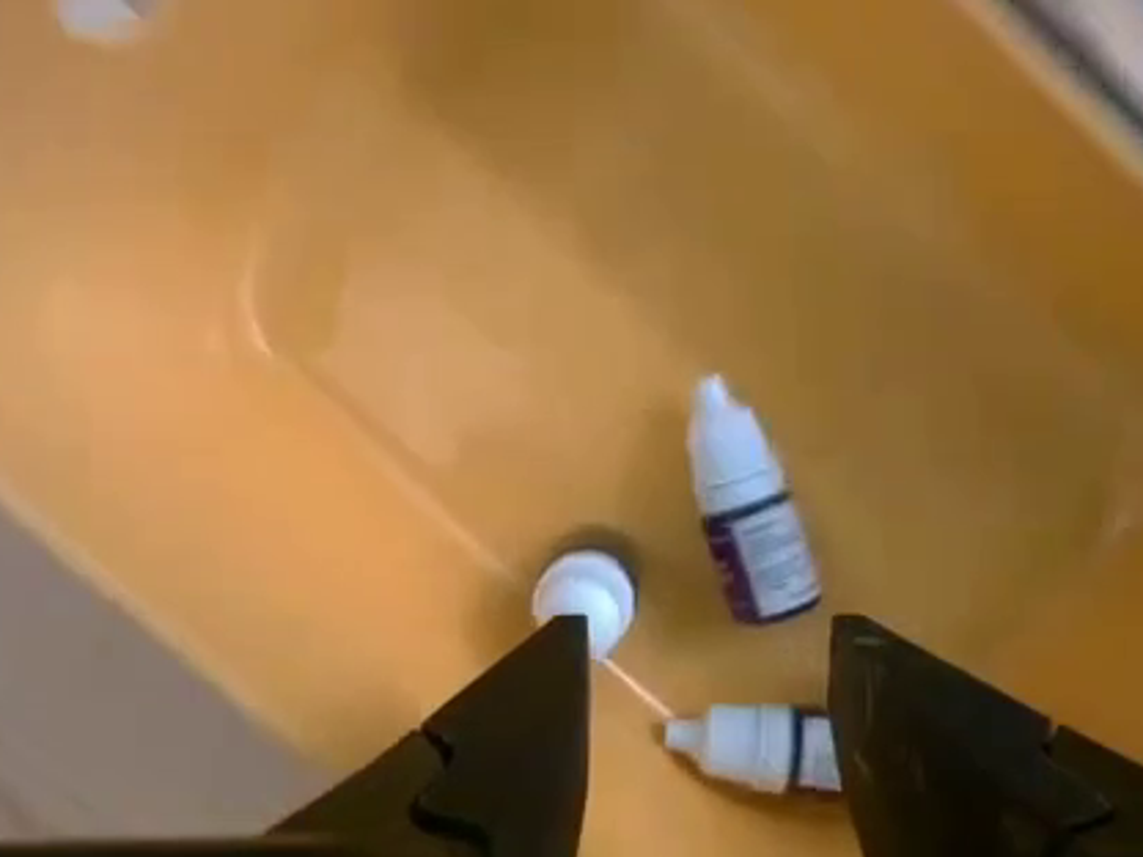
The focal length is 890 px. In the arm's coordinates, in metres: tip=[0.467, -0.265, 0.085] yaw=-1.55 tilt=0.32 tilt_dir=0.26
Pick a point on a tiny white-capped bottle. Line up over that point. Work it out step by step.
Tiny white-capped bottle: at (762, 745)
Going straight down, the gripper lands at: (713, 574)
Gap right in the image ≈ 0.010 m
Gap up in the image ≈ -0.035 m
Image right, in the arm's axes = (cos(yaw), sin(yaw)) = (cos(-1.55), sin(-1.55)) = (0.021, -1.000)
Image up, in the arm's axes = (-sin(yaw), cos(yaw)) = (1.000, 0.021)
Move = gap right × image right + gap up × image up = 0.010 × (0.021, -1.000) + (-0.035) × (1.000, 0.021) = (-0.035, -0.011) m
New position = tip + move = (0.467, -0.265) + (-0.035, -0.011) = (0.432, -0.276) m
Distance to move = √((-0.035)² + (-0.011)²) = 0.037 m
Already lined up (within 0.02 m)? 0.037 ≥ 0.02, so no
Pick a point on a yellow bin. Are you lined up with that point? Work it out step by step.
Yellow bin: at (303, 265)
Going straight down, the gripper lands at: (713, 574)
Gap right in the image ≈ -0.085 m
Gap up in the image ≈ 0.062 m
Image right, in the arm's axes = (cos(yaw), sin(yaw)) = (cos(-1.55), sin(-1.55)) = (0.021, -1.000)
Image up, in the arm's axes = (-sin(yaw), cos(yaw)) = (1.000, 0.021)
Move = gap right × image right + gap up × image up = -0.085 × (0.021, -1.000) + 0.062 × (1.000, 0.021) = (0.060, 0.086) m
New position = tip + move = (0.467, -0.265) + (0.060, 0.086) = (0.527, -0.179) m
Distance to move = √(0.060² + 0.086²) = 0.105 m
Lined up (within 0.02 m)? 0.105 ≥ 0.02, so no
